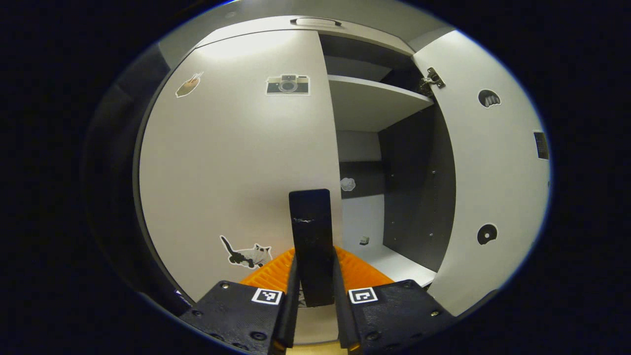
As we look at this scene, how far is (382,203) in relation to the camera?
0.451 meters

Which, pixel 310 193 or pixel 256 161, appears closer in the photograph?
pixel 310 193

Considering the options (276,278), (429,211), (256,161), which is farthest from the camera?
(429,211)

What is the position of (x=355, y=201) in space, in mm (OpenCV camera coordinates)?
(117, 71, 432)

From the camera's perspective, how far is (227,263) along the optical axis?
124mm

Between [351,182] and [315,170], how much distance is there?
30.2 cm

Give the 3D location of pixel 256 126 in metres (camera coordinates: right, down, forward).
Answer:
(-0.054, -0.055, 0.131)

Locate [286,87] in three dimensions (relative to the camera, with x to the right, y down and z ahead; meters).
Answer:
(-0.029, -0.110, 0.136)

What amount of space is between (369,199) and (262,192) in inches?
14.80

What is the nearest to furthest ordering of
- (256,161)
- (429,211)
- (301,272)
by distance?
1. (301,272)
2. (256,161)
3. (429,211)

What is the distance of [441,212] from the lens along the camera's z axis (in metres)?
0.235

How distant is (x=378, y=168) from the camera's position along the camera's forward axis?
44.0cm

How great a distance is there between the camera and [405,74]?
24.4 cm

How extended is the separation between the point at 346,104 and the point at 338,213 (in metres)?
0.240

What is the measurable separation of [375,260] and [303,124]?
434 mm

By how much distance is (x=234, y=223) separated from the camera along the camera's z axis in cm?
12.7

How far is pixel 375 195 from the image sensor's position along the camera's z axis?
0.443 metres

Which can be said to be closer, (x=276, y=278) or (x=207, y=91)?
(x=276, y=278)

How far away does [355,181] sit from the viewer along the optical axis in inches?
16.83

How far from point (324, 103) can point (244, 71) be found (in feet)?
0.353

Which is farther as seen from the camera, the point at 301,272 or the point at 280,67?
the point at 280,67

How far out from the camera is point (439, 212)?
241 millimetres

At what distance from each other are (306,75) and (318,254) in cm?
20.1
